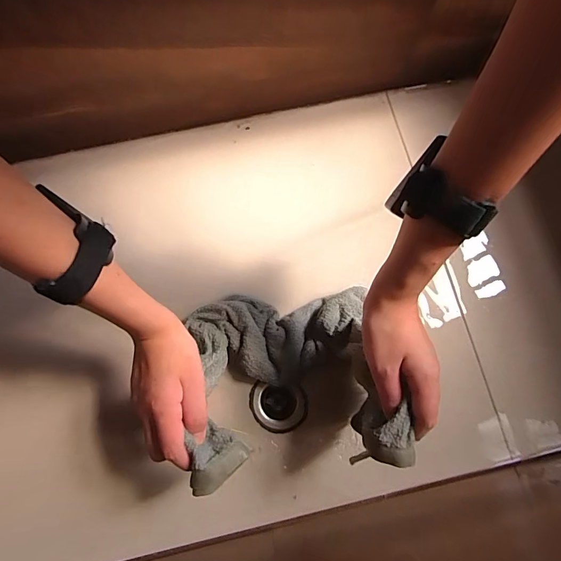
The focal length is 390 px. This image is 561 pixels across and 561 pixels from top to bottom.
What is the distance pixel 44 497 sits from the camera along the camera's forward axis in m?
0.394

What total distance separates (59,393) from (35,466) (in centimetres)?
8.0

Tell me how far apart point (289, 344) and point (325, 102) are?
13.00 inches

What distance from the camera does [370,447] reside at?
1.066 ft

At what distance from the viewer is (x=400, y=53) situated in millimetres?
480

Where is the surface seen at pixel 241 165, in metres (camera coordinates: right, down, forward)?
(-0.051, -0.146, 0.501)

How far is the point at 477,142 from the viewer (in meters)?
0.255

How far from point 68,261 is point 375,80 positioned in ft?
1.449

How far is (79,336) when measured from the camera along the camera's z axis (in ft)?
1.415

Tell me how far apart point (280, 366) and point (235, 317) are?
0.072 meters

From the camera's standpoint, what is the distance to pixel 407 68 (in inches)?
20.14

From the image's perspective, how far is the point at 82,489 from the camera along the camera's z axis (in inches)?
15.58

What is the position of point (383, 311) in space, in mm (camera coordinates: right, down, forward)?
(81, 25, 308)

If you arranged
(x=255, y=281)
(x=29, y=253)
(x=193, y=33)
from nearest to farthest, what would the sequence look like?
(x=29, y=253), (x=193, y=33), (x=255, y=281)

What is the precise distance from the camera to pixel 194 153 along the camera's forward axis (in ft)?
1.639

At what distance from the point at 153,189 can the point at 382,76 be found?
1.061ft

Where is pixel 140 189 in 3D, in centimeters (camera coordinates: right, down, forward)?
(-17.4, -11.2, 47.6)

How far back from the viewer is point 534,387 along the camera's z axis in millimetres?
444

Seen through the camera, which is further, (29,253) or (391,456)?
(391,456)

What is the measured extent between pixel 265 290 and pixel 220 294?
2.09 inches

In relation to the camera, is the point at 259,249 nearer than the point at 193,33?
No

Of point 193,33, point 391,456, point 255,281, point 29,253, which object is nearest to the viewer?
point 29,253

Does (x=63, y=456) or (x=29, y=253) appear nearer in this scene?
(x=29, y=253)
